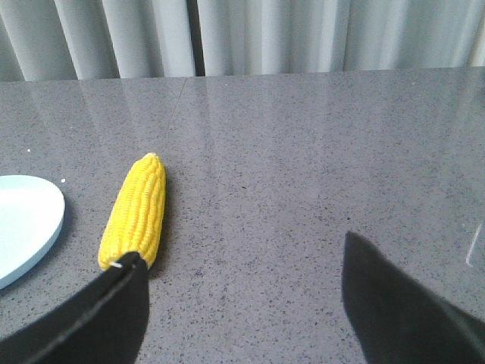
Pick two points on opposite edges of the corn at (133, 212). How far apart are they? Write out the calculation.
True size ≈ 4.9 cm
Endpoints: (113, 207), (162, 220)
Apparent size = √((162 − 113)² + (220 − 207)²) = 51 px
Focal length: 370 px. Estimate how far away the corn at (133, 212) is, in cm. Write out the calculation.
Distance from the camera = focal length × true size / apparent size = 370 × 4.9 / 51 = 35.5 cm
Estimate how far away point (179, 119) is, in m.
0.602
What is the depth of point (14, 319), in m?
0.320
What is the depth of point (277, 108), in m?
0.618
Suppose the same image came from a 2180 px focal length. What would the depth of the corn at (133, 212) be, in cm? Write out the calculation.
Distance from the camera = focal length × true size / apparent size = 2180 × 4.9 / 51 = 209.5 cm
